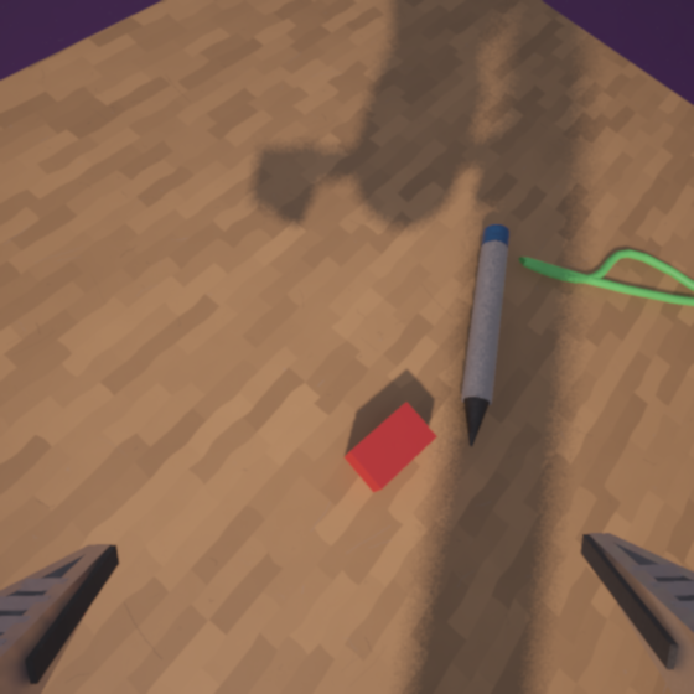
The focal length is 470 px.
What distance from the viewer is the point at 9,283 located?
0.254 meters

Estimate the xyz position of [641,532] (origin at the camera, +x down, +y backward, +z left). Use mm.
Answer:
(103, -260, -163)

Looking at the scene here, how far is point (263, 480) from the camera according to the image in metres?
0.238

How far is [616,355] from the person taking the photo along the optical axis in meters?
0.301

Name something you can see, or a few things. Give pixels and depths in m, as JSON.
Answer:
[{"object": "block", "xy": [390, 448], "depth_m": 0.235}, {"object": "marker", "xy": [485, 329], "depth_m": 0.273}]

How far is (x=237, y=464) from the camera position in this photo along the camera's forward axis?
0.239m

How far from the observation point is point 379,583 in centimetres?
22.9

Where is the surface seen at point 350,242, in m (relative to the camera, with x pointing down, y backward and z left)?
(-0.067, -0.299, -0.002)

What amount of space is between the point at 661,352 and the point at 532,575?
0.172 m

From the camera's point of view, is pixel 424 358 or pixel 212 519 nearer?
pixel 212 519

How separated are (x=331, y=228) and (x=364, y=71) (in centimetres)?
14.9

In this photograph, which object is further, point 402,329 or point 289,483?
point 402,329

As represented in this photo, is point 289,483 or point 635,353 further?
point 635,353

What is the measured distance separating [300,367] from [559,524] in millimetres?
165

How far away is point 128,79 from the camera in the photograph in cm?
31.8

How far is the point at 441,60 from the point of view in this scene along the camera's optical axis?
378 mm

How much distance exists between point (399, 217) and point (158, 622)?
26.2cm

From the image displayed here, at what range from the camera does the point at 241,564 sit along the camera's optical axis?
222 millimetres
